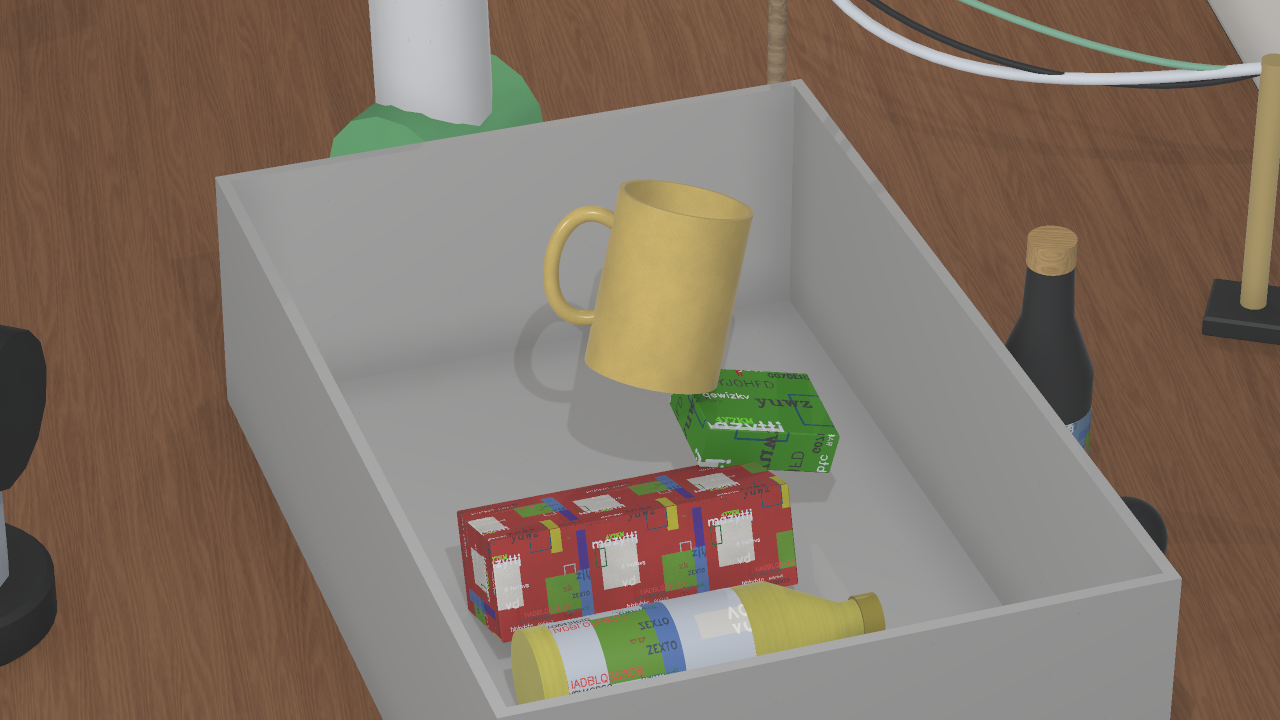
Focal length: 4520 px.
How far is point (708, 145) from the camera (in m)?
2.992
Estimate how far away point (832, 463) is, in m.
2.914
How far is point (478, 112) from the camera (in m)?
3.012
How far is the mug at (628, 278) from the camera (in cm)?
277.3
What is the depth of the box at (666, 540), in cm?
275.0
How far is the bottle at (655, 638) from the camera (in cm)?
273.6
